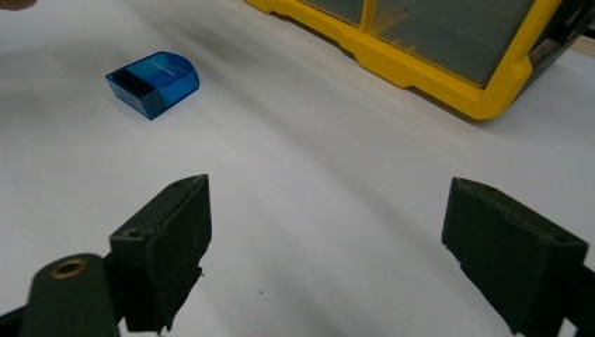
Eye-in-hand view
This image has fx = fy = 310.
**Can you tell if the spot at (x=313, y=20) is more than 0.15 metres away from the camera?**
yes

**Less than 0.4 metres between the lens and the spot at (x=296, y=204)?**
yes

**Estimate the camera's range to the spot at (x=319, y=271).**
0.166 metres

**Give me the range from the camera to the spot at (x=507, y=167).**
0.209 metres

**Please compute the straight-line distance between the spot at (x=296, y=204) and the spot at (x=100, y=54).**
0.268 metres

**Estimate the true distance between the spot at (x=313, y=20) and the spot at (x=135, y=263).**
0.301 metres

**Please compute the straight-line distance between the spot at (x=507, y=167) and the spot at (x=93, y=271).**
0.239 metres

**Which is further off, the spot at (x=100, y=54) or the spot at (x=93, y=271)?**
the spot at (x=100, y=54)

